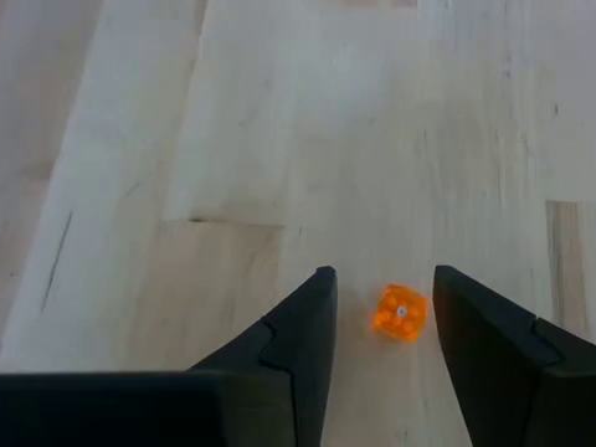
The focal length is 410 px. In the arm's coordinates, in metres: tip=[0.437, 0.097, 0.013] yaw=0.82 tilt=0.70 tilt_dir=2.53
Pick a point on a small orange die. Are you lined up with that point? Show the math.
Small orange die: at (399, 312)
Where the gripper would land if lowered vertically: (395, 297)
Offset right in the picture: about 0.001 m
Offset up in the picture: about -0.004 m
Picture right, in the arm's axes = (cos(yaw), sin(yaw)) = (cos(0.82), sin(0.82)) = (0.682, 0.731)
Picture up, in the arm's axes = (-sin(yaw), cos(yaw)) = (-0.731, 0.682)
Move = offset right * picture right + offset up * picture up = 0.001 * (0.682, 0.731) + (-0.004) * (-0.731, 0.682) = (0.004, -0.002) m
New position = tip + move = (0.437, 0.097) + (0.004, -0.002) = (0.441, 0.095) m
Length of the move = sqrt(0.004^2 + (-0.002)^2) = 0.004 m
Lined up (within 0.02 m)? 0.004 < 0.02, so yes
